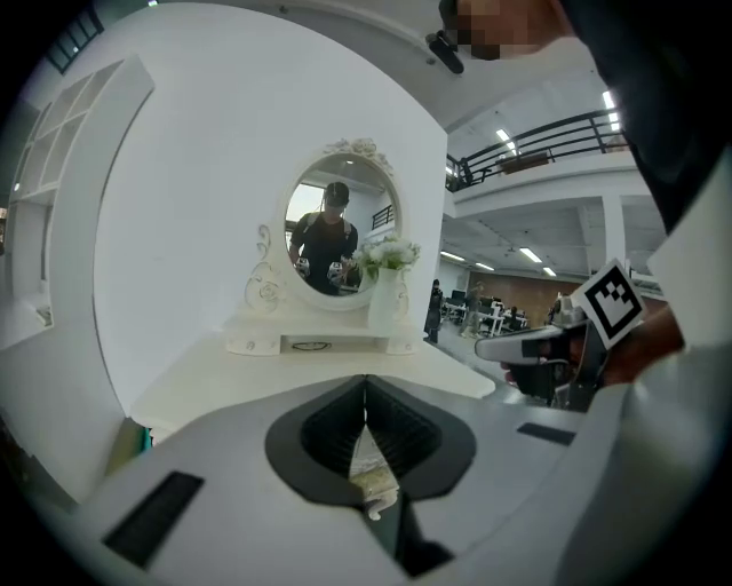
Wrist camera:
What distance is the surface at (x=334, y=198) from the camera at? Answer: 56.8 centimeters
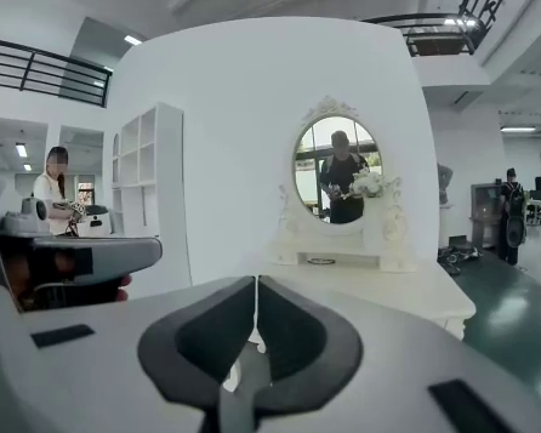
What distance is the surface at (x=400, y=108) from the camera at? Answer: 63.6 centimeters
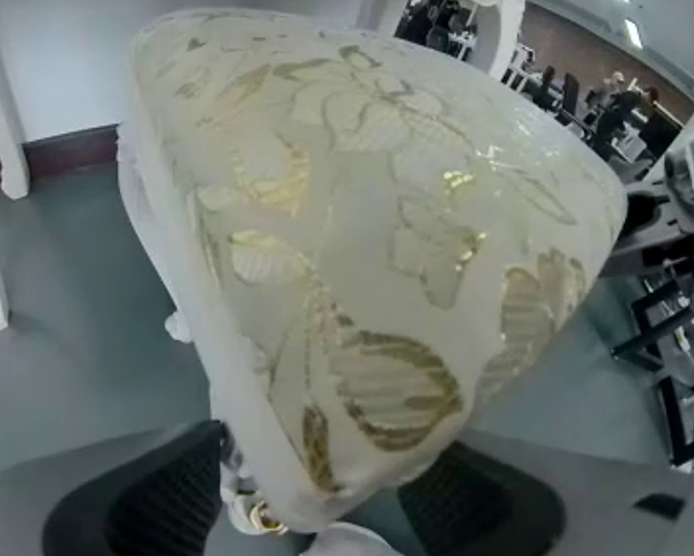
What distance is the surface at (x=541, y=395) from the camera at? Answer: 62.2 centimeters
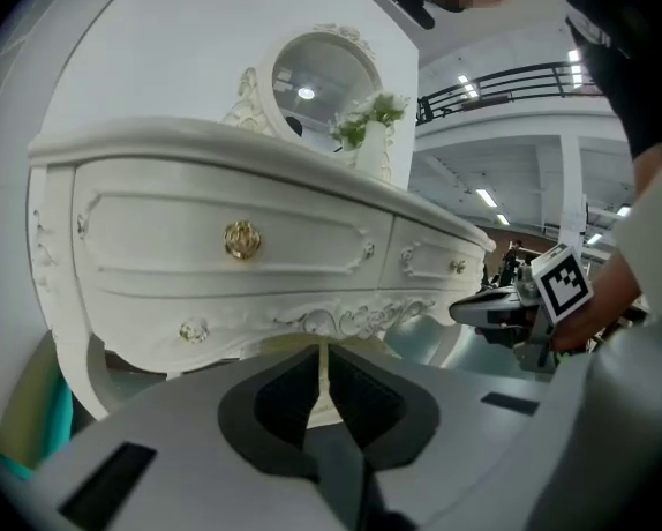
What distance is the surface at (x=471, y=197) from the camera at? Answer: 333.7 centimeters
